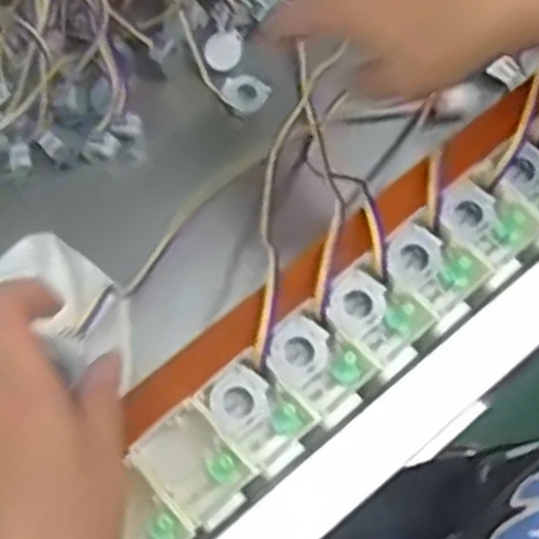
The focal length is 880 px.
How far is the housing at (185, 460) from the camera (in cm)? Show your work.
Opposite edges: (159, 423), (233, 513)
Real size ~ 4.9 cm
Size in the image = sqrt((233 - 159)**2 + (513 - 423)**2) = 117 px
Distance from the camera = focal length * real size / size in the image = 880 * 4.9 / 117 = 36.9 cm
